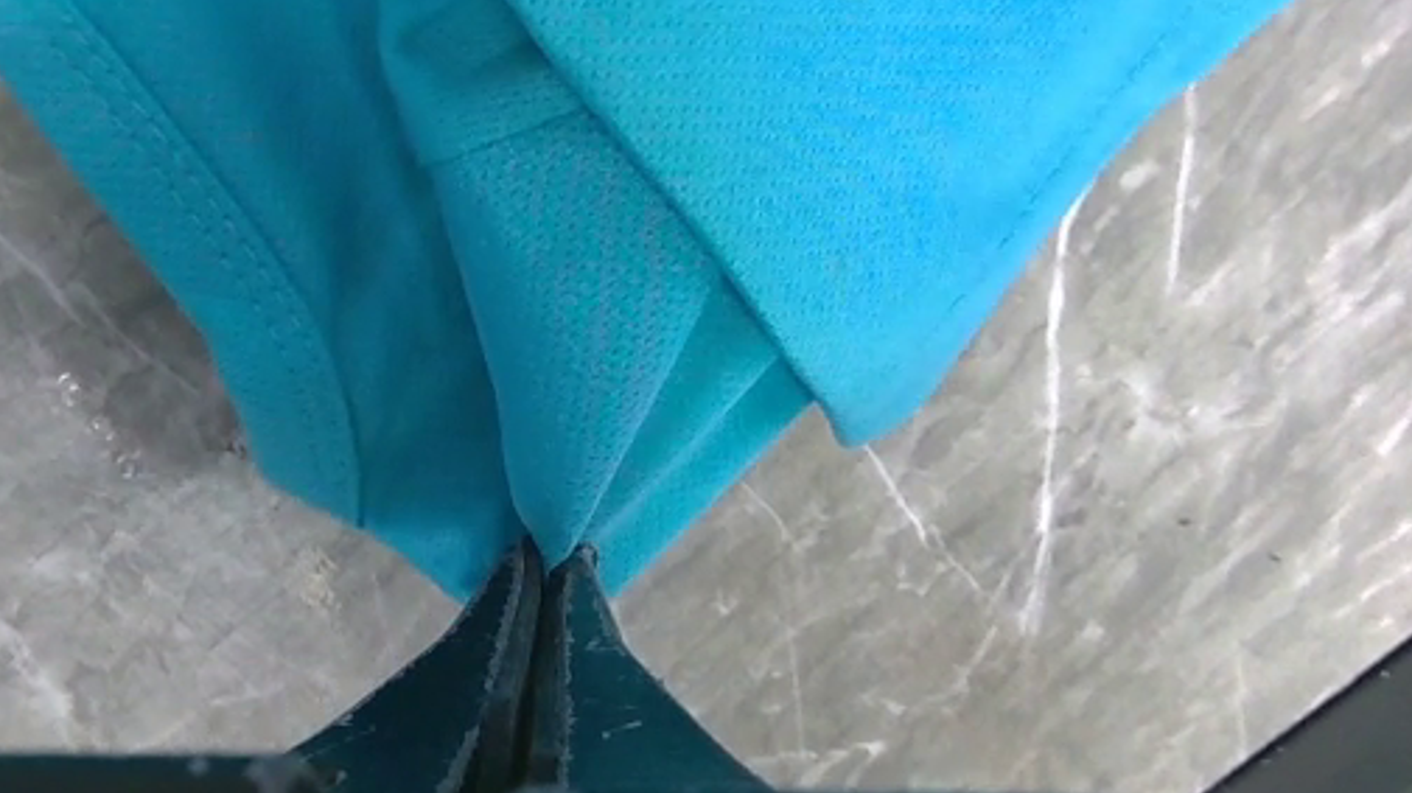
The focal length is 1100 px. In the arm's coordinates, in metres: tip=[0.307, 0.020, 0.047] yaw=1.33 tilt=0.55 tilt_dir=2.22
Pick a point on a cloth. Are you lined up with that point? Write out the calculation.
Cloth: at (564, 124)
Going straight down, the gripper lands at: (519, 523)
Offset right in the picture ≈ 0.004 m
Offset up in the picture ≈ 0.059 m
Picture right, in the arm's axes = (cos(yaw), sin(yaw)) = (cos(1.33), sin(1.33)) = (0.238, 0.971)
Picture up, in the arm's axes = (-sin(yaw), cos(yaw)) = (-0.971, 0.238)
Move = offset right × picture right + offset up × picture up = 0.004 × (0.238, 0.971) + 0.059 × (-0.971, 0.238) = (-0.056, 0.018) m
Goal = tip + move = (0.307, 0.020) + (-0.056, 0.018) = (0.251, 0.038) m
Distance to move = √((-0.056)² + 0.018²) = 0.059 m
Lined up (within 0.02 m)? 0.059 ≥ 0.02, so no
